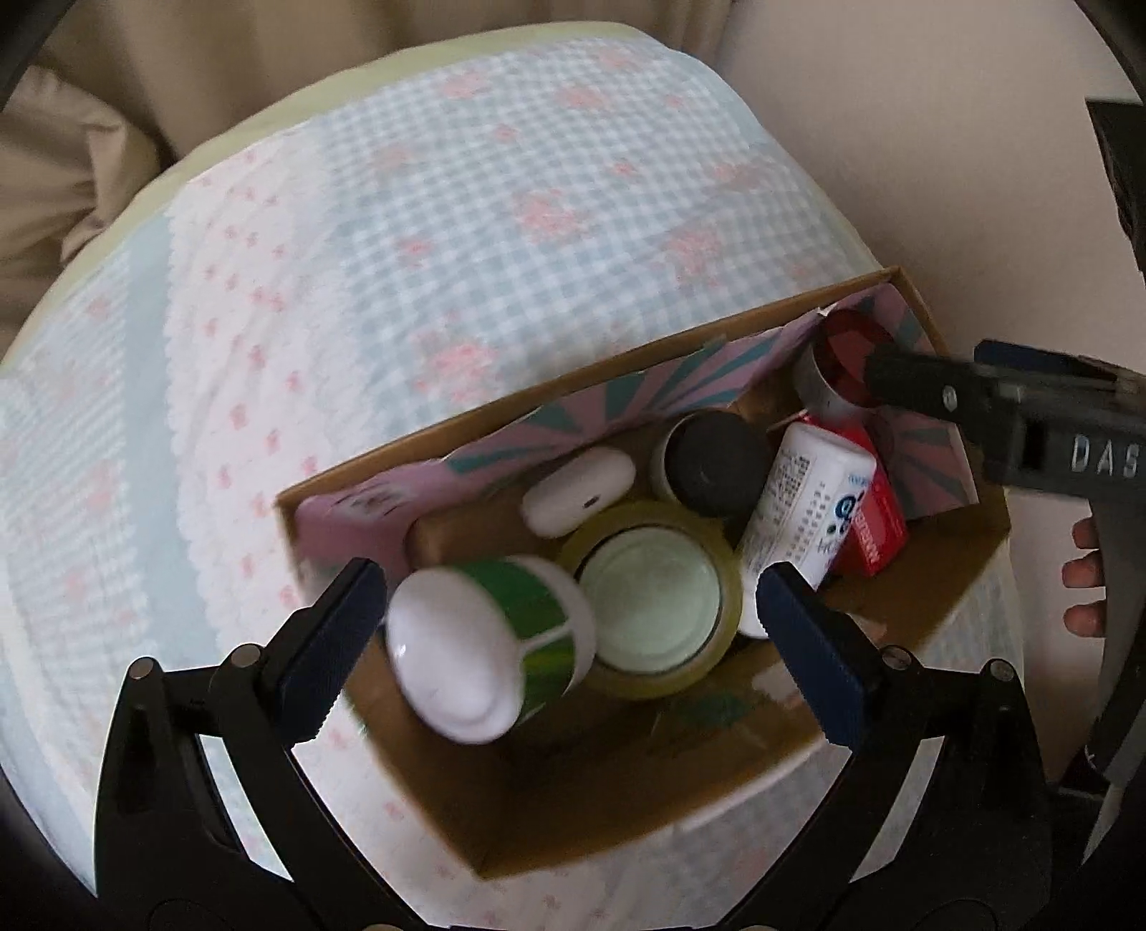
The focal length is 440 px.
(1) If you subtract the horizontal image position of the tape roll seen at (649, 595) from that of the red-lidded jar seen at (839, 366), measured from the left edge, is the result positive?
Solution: Yes.
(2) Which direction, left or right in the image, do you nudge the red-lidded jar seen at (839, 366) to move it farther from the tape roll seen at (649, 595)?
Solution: Right.
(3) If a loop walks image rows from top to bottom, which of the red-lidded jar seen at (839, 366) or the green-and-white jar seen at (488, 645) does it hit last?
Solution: The green-and-white jar.
